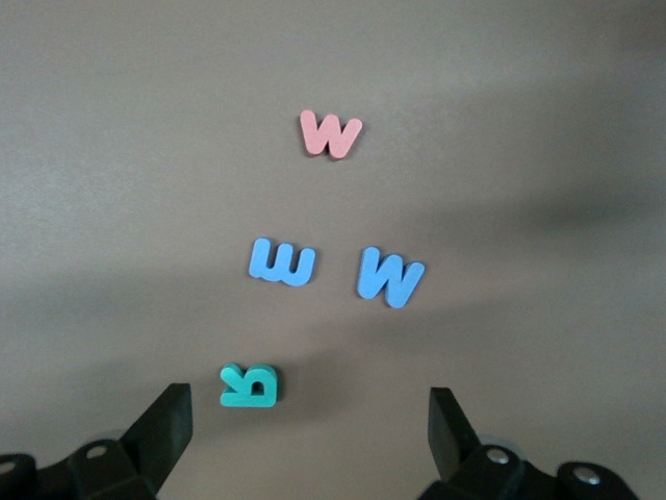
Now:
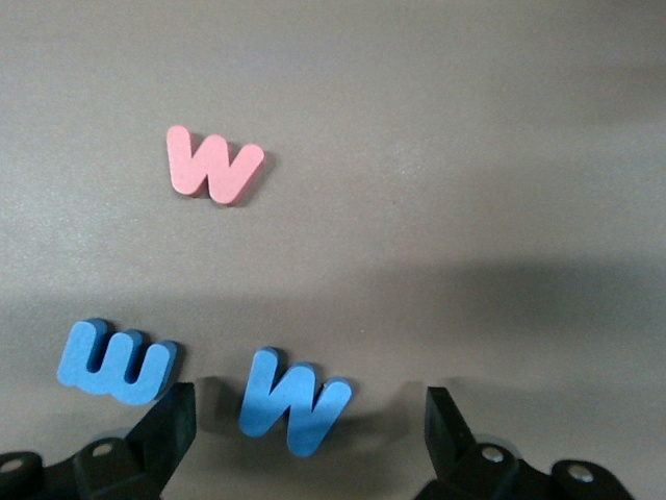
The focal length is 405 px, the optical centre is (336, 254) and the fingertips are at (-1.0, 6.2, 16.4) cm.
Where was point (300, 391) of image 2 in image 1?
[393, 270]
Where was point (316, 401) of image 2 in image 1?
[403, 275]
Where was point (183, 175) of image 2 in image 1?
[313, 141]
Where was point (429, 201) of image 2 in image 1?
[464, 146]
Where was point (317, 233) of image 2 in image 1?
[396, 173]
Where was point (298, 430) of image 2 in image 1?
[394, 293]
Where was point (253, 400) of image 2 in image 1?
[366, 277]
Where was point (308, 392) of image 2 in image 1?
[399, 270]
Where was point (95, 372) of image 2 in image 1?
[271, 268]
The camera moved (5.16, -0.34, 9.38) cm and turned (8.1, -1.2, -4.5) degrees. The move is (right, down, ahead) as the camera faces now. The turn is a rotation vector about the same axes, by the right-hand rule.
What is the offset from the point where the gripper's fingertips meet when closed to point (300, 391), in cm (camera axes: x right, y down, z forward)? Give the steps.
Same point in image 1: (393, 270)
Lens distortion: small
With the camera's turn undone = (393, 270) rotated by (-8.1, 1.2, 4.5) degrees = (399, 333)
Shift in x = 399 − 300 = 99 px
Pixels from centre = 399 − 336 = 63 px
Depth = (focal length × move right − pixels from centre × move ahead) ÷ shift = (405 × 5.16 − 63 × 9.38) ÷ 99 = (2089.8 − 590.94) ÷ 99 = 1498.86 ÷ 99 = 15.1 cm
Right of the camera = (x − centre x) × depth ÷ focal length = (300 − 336) × 15.1 ÷ 405 = -1.3 cm
Down from the camera = (y − centre y) × depth ÷ focal length = (391 − 254) × 15.1 ÷ 405 = 5.1 cm
From the fingertips = (right, down, depth) − fingertips = (-1.3, 5.1, 15.1) − (-1.0, 6.2, 16.4) = (-0.3, -1.1, -1.3) cm
Is that point where the fingertips would close? maybe
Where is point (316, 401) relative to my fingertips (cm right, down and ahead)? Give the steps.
Same point in image 1: (403, 275)
Lens distortion: small
With the camera's turn undone = (403, 275) rotated by (-8.1, 1.2, 4.5) degrees = (409, 339)
Shift in x = 409 − 316 = 93 px
Pixels from centre = 409 − 336 = 73 px
Depth = (focal length × move right − pixels from centre × move ahead) ÷ shift = (405 × 5.16 − 73 × 9.38) ÷ 93 = (2089.8 − 684.74) ÷ 93 = 1405.06 ÷ 93 = 15.1 cm
Right of the camera = (x − centre x) × depth ÷ focal length = (316 − 336) × 15.1 ÷ 405 = -0.7 cm
Down from the camera = (y − centre y) × depth ÷ focal length = (401 − 254) × 15.1 ÷ 405 = 5.5 cm
From the fingertips = (right, down, depth) − fingertips = (-0.7, 5.5, 15.1) − (-1.0, 6.2, 16.4) = (0.3, -0.7, -1.3) cm
Is that point where the fingertips would close? yes
